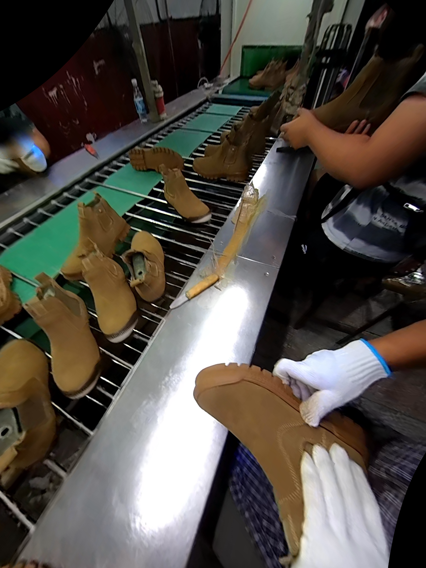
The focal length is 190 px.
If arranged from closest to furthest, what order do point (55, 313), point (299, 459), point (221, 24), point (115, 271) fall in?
point (299, 459) < point (55, 313) < point (115, 271) < point (221, 24)

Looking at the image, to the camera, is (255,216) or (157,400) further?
(255,216)

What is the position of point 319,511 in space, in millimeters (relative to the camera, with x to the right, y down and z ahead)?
(116, 248, 205)

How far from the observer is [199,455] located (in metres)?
0.343

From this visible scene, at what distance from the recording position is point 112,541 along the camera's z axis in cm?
29.1

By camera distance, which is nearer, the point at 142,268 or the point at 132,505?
the point at 132,505

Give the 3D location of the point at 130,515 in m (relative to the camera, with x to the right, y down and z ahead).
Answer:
(-0.134, 0.376, 0.305)

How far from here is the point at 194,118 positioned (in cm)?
147.6

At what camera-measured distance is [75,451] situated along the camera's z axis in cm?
54.9

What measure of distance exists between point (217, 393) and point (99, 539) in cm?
28.5

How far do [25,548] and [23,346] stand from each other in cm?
34.8

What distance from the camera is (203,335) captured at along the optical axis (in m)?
0.469

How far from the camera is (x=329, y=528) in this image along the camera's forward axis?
0.196 meters

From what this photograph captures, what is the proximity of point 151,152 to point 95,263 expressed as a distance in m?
0.739

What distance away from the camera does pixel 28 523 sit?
322 mm

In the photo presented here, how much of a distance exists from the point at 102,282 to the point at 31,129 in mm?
1203

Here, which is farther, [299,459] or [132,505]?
[132,505]

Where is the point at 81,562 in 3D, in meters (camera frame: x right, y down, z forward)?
(-0.196, 0.416, 0.280)

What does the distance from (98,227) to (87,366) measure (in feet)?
1.430

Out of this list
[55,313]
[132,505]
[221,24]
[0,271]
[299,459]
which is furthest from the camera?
[221,24]

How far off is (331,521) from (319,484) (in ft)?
0.089

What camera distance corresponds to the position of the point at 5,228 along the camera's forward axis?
76.2cm

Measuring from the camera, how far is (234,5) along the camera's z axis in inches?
62.27
